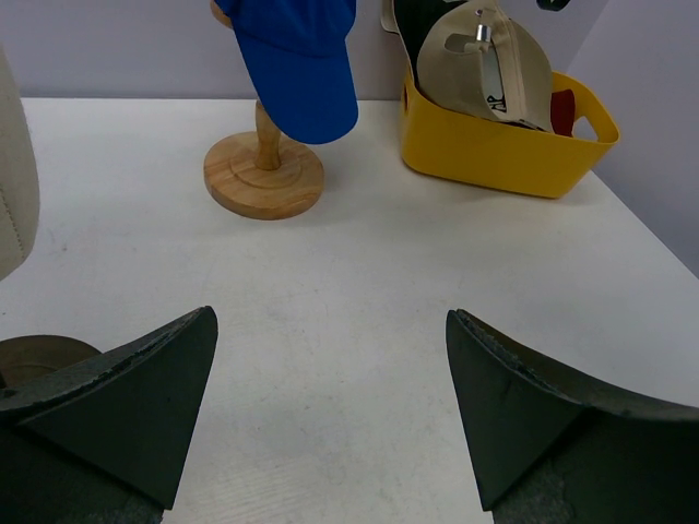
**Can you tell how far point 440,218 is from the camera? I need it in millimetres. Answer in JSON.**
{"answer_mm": 591}

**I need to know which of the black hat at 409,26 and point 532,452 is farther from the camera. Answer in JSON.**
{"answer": "black hat at 409,26"}

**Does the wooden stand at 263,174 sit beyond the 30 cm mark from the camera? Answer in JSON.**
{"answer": true}

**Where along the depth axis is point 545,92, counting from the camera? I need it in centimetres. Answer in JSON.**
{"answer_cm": 65.9}

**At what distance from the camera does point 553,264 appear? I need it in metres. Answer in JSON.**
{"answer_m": 0.578}

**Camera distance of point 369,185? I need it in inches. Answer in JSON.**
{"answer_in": 24.0}

